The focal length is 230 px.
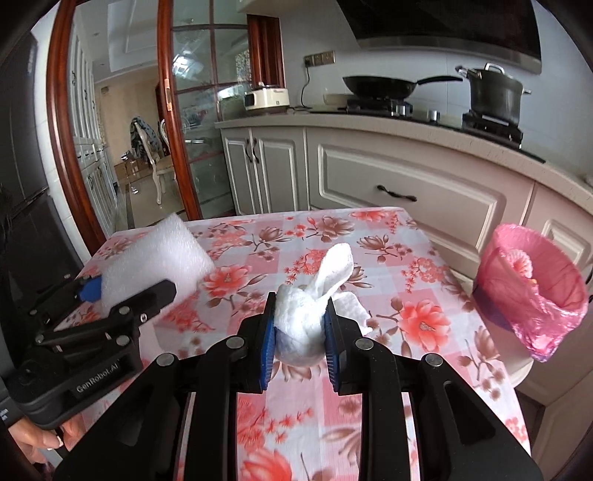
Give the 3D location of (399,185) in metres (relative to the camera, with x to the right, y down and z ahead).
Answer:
(0.283, -0.165, 0.576)

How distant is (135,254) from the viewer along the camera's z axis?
0.134 metres

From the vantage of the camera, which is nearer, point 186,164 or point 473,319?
point 473,319

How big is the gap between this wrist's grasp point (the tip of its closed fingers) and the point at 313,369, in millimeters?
129

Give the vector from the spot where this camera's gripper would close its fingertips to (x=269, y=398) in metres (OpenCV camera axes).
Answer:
(-0.029, 0.118, 0.061)

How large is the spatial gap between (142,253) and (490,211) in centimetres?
63.1

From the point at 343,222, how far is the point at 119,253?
20.73 inches

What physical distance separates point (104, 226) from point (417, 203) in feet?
6.993

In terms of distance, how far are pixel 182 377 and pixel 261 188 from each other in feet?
3.788

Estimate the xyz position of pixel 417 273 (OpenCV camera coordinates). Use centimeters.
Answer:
(18.7, 4.4, 32.0)

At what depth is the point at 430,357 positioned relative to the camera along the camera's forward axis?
0.064 meters

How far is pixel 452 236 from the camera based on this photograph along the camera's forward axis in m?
0.510

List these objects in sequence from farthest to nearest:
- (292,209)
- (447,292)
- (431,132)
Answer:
(292,209), (431,132), (447,292)

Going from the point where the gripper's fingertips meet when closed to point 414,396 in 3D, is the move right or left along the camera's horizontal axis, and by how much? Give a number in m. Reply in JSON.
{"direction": "right", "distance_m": 0.038}

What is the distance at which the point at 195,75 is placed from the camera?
108.0 cm

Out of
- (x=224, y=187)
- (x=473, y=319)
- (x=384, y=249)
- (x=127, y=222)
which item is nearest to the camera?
(x=473, y=319)

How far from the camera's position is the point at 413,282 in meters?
0.305

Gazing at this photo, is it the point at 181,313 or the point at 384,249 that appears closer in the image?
the point at 181,313

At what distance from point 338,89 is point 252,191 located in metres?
0.801

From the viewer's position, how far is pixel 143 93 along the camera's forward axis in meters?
3.563

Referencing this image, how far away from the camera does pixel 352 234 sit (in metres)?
0.419

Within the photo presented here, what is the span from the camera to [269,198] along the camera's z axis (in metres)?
1.153

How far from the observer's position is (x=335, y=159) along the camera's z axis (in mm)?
715

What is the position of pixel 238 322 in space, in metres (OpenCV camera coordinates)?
(-0.076, 0.099, 0.272)

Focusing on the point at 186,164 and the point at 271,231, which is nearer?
the point at 271,231

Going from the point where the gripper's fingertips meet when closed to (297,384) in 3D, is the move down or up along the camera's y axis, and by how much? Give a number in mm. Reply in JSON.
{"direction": "down", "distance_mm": 106}

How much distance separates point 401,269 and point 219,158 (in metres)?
1.542
